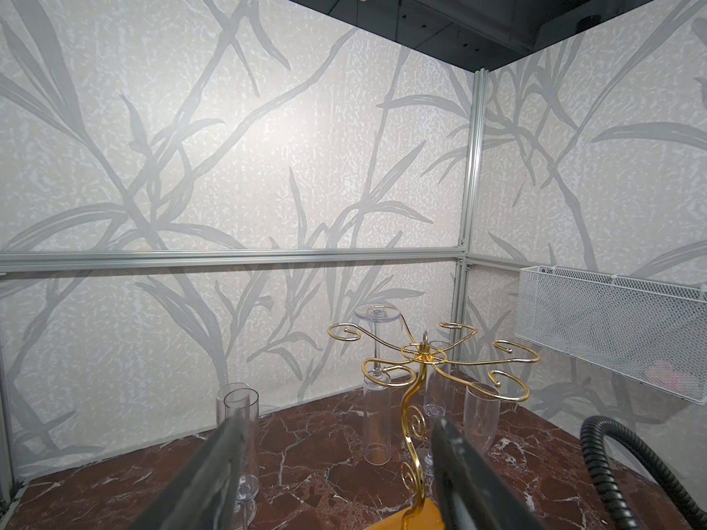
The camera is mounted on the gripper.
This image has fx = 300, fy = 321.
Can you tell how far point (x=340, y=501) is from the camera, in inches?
around 21.3in
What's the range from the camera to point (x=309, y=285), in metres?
around 0.817m
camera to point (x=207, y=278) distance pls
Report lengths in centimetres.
around 67.6cm
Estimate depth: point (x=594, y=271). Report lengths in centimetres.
around 78.8cm
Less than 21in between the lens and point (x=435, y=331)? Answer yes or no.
no
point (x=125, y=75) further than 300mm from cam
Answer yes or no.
yes
